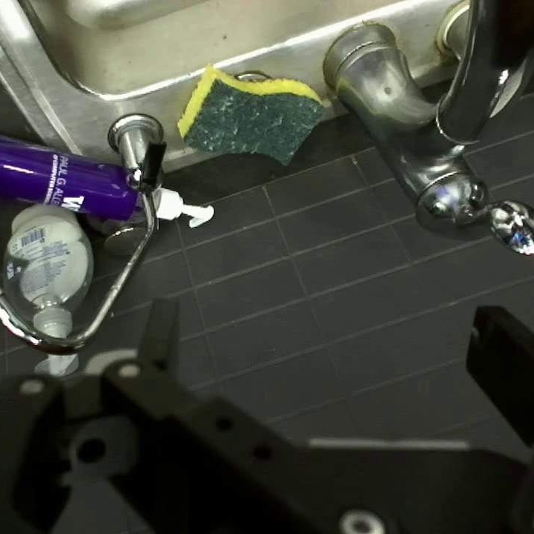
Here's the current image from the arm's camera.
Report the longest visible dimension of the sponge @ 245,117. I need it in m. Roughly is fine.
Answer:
0.11 m
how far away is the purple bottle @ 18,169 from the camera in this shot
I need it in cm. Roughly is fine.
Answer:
42 cm
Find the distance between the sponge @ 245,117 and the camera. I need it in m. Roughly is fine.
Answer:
0.44 m
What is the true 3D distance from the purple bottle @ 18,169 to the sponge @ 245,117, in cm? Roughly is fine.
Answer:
18 cm
